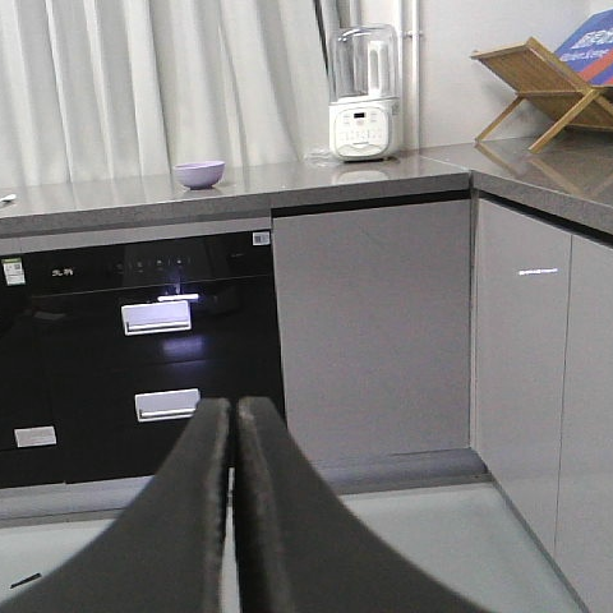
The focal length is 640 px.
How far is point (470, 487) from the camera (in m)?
1.64
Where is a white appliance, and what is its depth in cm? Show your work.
Position in the image: (362, 133)
Opposite edges: (363, 27), (366, 159)
Size in the image = √((366 − 363)² + (159 − 27)²) = 132 px
Actual size ≈ 34.3 cm
Depth = focal length × actual size ÷ size in the image = 640 × 34.3 ÷ 132 = 166.3 cm
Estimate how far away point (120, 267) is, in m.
1.44
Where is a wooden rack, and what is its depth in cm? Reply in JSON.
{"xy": [577, 109], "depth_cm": 150.7}
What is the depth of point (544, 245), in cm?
112.8
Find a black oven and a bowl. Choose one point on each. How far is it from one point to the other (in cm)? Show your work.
Black oven: pixel (155, 326), depth ≈ 149.3 cm
Bowl: pixel (198, 175), depth ≈ 157.9 cm
Gap in the image plane ≈ 38.2 cm
Depth gap = 157.9 − 149.3 = 8.6 cm
Total distance = √(gap in the image plane² + depth gap²) = √(38.2² + 8.6²) = 39.2 cm
